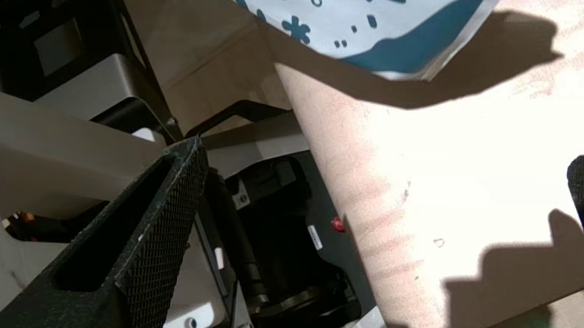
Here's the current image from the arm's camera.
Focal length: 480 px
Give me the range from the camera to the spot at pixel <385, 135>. 9.0 in
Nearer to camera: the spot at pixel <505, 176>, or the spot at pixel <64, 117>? The spot at pixel <505, 176>
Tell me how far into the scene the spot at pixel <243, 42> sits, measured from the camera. 47.6 in
